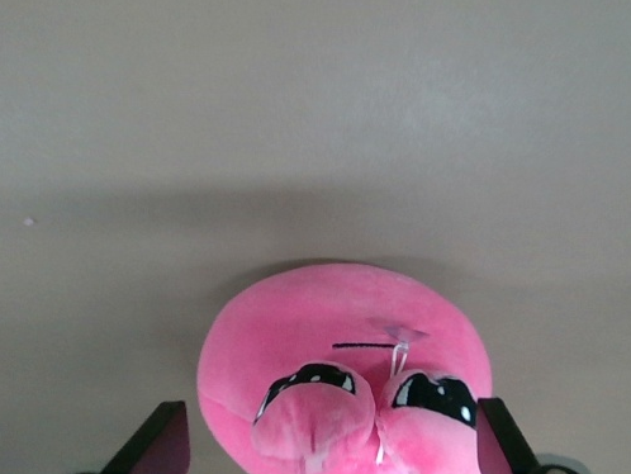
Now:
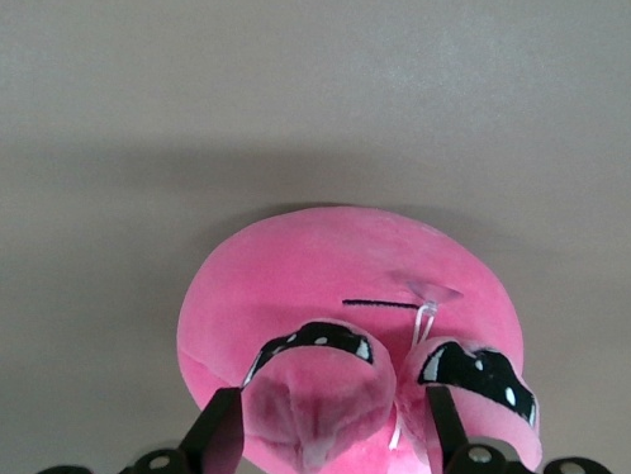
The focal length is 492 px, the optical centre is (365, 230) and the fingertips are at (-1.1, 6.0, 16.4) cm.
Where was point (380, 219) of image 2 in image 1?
[362, 274]
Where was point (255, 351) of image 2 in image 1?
[264, 390]
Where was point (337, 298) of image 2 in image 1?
[328, 343]
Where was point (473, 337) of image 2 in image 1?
[439, 368]
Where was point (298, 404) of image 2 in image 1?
[299, 428]
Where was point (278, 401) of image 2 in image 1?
[284, 427]
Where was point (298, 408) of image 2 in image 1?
[299, 432]
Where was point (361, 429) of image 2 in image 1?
[348, 445]
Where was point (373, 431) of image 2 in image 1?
[358, 447]
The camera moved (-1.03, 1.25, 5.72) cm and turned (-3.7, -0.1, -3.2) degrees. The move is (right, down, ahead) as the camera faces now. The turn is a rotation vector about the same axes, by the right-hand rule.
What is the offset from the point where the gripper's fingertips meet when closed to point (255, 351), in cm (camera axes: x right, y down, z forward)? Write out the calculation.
Match in image 1: (264, 390)
Lens distortion: small
With the camera's turn undone = (264, 390) rotated by (3.7, 0.1, 3.2) degrees = (259, 350)
Shift in x = 259 - 255 = 4 px, too small to triangulate
Estimated depth ≈ 20.9 cm
Right of the camera = (x - centre x) * depth / focal length = (255 - 365) * 20.9 / 492 = -4.7 cm
Down from the camera = (y - centre y) * depth / focal length = (351 - 230) * 20.9 / 492 = 5.1 cm
From the fingertips = (right, down, depth) - fingertips = (-4.7, 5.1, 20.9) - (-1.1, 6.0, 16.4) = (-3.6, -0.9, 4.5) cm
If I closed now, would that point be between the fingertips? no
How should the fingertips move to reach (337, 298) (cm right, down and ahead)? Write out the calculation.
Match in image 1: (328, 343)
Lens distortion: small
With the camera's turn undone = (328, 343) rotated by (3.7, 0.1, 3.2) degrees = (324, 308)
Shift in x = 324 - 337 = -13 px
Pixels from centre = 324 - 365 = -41 px
Depth = (focal length * move right - pixels from centre * move ahead) / shift = (492 * (-1.03) - (-41) * 5.72) / (-13) = (-506.76 - (-234.52)) / (-13) = -272.24 / (-13) = 20.9 cm
Right of the camera = (x - centre x) * depth / focal length = (337 - 365) * 20.9 / 492 = -1.2 cm
Down from the camera = (y - centre y) * depth / focal length = (298 - 230) * 20.9 / 492 = 2.9 cm
From the fingertips = (right, down, depth) - fingertips = (-1.2, 2.9, 20.9) - (-1.1, 6.0, 16.4) = (-0.1, -3.1, 4.5) cm
If I closed now, would that point be between the fingertips? no
